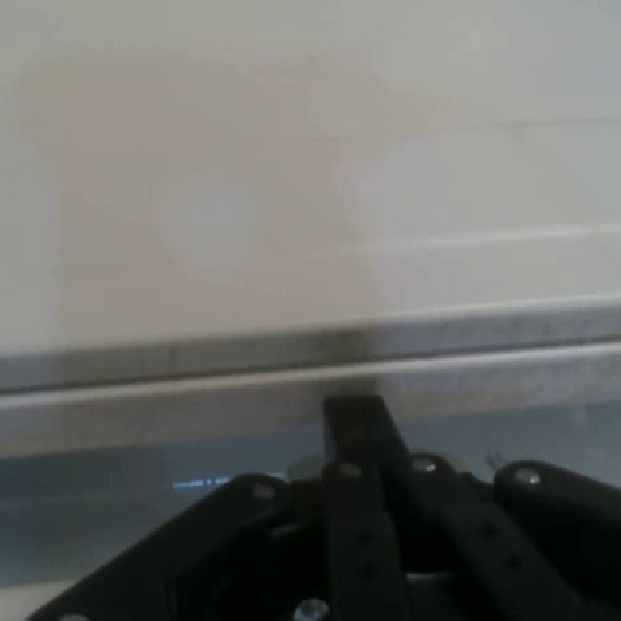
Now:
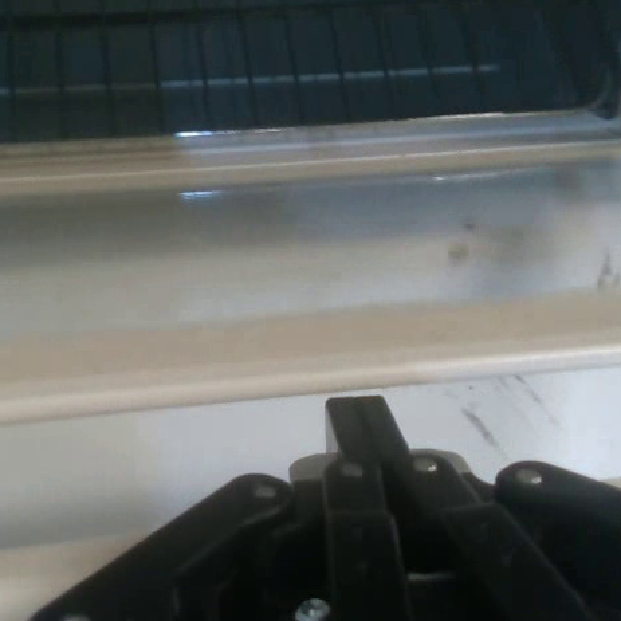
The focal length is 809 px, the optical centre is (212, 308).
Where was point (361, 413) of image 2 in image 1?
on the gripper
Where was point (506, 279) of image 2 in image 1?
out of view
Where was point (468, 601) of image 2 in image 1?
on the gripper
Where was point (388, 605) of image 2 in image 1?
on the gripper
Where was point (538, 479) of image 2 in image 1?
on the gripper
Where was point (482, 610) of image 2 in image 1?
on the gripper
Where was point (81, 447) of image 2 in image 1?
out of view
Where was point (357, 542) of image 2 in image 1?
on the gripper
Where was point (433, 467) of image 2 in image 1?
on the gripper
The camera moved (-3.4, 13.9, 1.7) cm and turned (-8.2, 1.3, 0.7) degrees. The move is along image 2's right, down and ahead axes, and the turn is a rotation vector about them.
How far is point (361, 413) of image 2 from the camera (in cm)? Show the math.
In image 1: it moves with the camera, so can't triangulate
Depth by eye ≈ 16.1 cm
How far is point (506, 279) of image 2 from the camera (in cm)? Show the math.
In image 1: out of view, so can't triangulate
Depth by eye ≈ 40.9 cm
